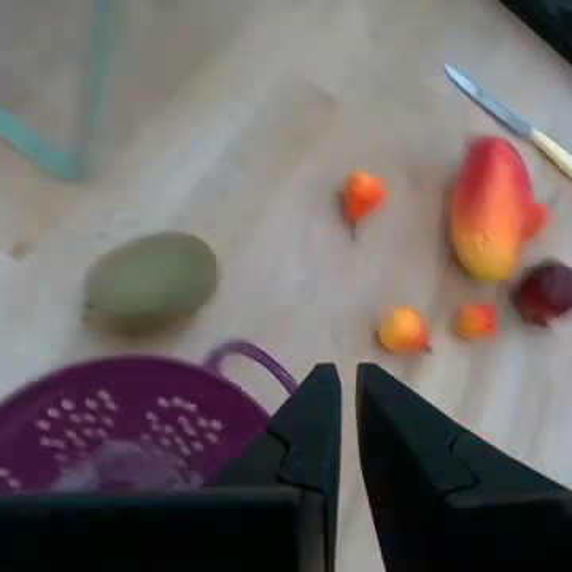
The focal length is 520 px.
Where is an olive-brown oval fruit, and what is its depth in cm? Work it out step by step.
Location: (153, 280)
Opposite edges: (86, 304), (214, 262)
Size in the image = √((214 - 86)² + (304 - 262)²) = 135 px
True size ≈ 7.0 cm
Distance = focal length · true size / size in the image = 520 · 7.0 / 135 = 27.0 cm
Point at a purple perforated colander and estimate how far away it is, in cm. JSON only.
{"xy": [156, 405], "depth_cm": 25.2}
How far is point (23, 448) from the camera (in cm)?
22.3
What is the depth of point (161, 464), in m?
0.261
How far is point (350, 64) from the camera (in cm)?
43.2
